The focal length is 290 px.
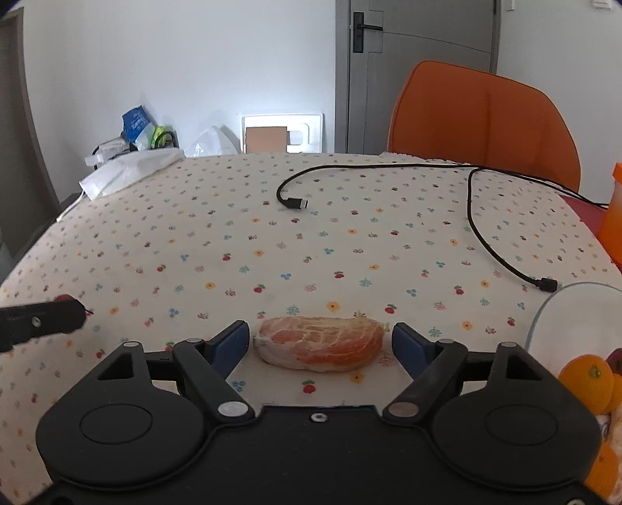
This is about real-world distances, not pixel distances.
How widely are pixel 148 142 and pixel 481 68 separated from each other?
195.5cm

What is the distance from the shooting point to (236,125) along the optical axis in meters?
1.541

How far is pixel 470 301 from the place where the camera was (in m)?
0.183

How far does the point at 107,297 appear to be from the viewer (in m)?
0.185

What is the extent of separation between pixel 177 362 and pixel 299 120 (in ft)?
5.257

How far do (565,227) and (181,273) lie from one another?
41.9 cm

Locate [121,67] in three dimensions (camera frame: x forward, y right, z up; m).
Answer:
(1.254, -1.290, 1.238)

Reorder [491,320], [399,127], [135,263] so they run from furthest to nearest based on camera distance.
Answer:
1. [399,127]
2. [135,263]
3. [491,320]

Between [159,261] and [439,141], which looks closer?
[159,261]

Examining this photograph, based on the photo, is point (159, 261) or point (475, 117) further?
point (475, 117)

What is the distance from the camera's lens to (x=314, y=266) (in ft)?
0.703

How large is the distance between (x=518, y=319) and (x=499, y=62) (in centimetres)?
164.5

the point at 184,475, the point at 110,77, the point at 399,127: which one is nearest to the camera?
the point at 184,475

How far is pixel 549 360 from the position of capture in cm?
11.4

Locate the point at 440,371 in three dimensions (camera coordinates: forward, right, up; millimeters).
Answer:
(72, 34, -32)

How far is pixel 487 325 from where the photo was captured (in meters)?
0.166

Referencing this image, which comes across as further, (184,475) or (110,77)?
(110,77)

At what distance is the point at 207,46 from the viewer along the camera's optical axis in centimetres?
122.5

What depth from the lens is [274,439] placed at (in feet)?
0.157

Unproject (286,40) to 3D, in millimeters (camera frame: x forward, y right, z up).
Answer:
(1209, -171, 1139)

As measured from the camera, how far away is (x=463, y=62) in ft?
3.772

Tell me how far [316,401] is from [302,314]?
0.059m
